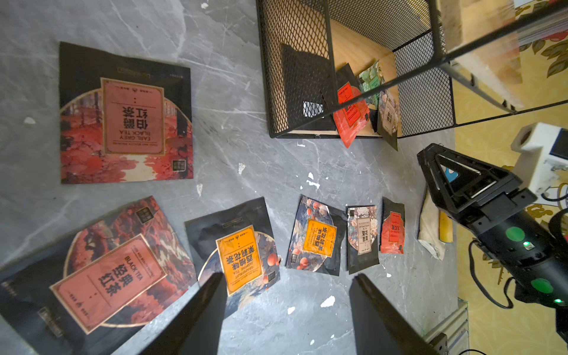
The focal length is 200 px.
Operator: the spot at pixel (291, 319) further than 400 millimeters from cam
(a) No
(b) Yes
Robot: (a)
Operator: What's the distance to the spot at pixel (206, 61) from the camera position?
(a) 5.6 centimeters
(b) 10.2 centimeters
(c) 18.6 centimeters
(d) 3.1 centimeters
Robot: (c)
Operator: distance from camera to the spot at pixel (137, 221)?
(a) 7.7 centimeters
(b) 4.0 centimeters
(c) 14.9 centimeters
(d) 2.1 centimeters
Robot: (c)
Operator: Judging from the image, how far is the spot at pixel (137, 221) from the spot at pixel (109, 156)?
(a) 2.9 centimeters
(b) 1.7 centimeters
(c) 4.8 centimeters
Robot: (c)
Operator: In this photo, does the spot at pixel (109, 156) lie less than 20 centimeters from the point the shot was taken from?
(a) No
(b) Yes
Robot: (b)
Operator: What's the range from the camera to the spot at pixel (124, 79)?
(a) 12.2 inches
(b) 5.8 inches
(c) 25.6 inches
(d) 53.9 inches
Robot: (b)
